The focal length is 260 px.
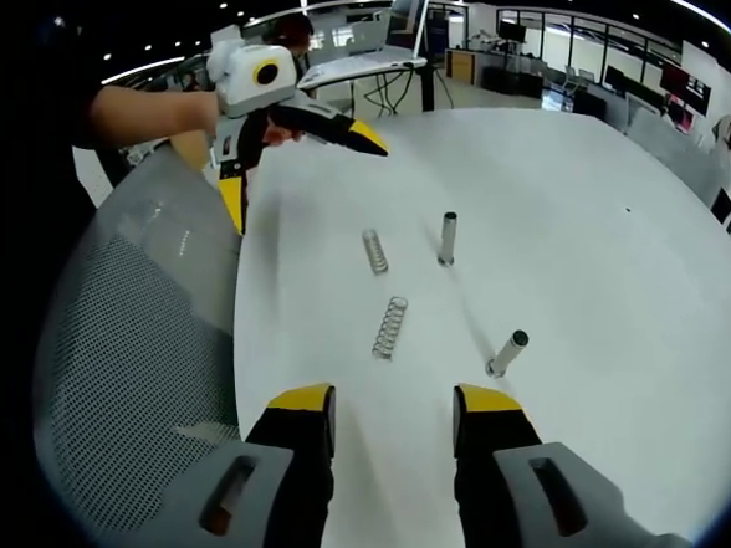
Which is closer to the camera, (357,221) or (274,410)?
(274,410)

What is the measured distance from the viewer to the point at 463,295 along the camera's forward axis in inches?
8.74

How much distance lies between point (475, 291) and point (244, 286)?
9.29 inches

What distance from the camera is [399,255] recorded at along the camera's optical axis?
0.862 feet

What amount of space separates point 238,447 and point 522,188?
1.331ft

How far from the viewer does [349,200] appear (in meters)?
0.34

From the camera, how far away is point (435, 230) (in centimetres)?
27.9

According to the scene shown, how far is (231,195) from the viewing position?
179 mm

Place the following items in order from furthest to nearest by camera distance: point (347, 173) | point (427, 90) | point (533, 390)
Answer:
point (427, 90), point (347, 173), point (533, 390)

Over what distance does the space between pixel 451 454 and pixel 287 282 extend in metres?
0.21

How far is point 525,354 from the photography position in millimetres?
176

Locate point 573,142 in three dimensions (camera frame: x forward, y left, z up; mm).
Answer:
(427, -495, 323)

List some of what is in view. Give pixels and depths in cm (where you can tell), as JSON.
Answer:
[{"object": "leaning pin", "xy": [507, 354], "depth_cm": 14.1}, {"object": "mesh chair", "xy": [139, 329]}]

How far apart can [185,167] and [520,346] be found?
416 millimetres

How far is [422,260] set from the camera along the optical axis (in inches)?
9.99

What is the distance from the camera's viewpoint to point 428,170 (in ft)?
1.20

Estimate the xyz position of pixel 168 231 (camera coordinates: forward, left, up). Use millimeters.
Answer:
(236, 226, 47)

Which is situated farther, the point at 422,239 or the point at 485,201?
the point at 485,201
